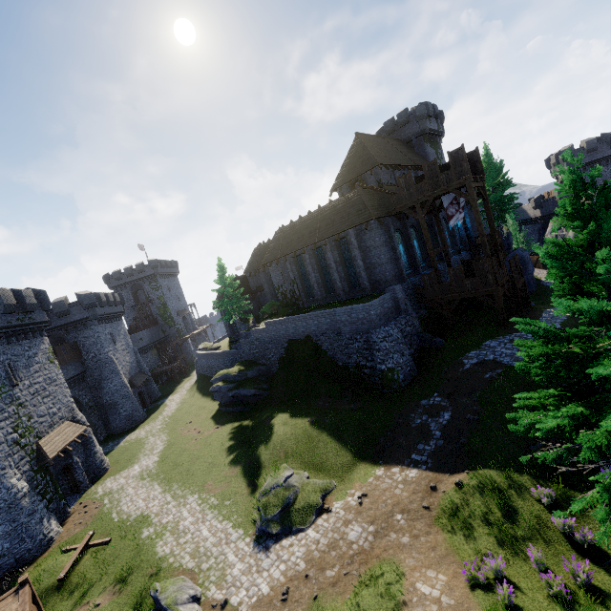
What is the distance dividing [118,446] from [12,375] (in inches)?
584

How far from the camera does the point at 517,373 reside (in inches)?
659

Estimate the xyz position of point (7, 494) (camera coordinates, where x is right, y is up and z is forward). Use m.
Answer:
(-17.73, -11.21, 18.16)

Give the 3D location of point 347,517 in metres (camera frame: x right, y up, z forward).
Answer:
(1.95, -9.76, 14.04)

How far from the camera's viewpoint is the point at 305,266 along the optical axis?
31.5 meters

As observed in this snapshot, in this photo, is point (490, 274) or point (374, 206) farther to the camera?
point (374, 206)

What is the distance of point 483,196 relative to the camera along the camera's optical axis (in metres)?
23.1

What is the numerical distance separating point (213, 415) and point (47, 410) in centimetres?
1399

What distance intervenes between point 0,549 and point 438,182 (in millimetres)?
36052

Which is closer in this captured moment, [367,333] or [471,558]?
[471,558]

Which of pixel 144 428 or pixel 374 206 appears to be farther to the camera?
pixel 144 428

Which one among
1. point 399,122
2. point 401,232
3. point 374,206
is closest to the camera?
point 374,206

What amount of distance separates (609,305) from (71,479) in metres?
34.4

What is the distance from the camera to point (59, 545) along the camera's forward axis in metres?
18.9

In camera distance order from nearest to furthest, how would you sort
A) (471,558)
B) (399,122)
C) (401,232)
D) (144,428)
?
(471,558) → (401,232) → (144,428) → (399,122)

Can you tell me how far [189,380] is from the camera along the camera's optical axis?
51.0 m

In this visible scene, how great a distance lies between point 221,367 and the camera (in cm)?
4062

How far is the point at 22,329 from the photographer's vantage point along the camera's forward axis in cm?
2389

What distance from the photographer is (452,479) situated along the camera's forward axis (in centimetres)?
1359

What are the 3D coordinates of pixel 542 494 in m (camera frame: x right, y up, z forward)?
(8.60, -6.83, 11.07)

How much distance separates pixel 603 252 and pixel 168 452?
31.3 meters

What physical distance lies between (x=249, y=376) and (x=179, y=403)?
14.8m

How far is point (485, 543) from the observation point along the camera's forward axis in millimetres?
10672
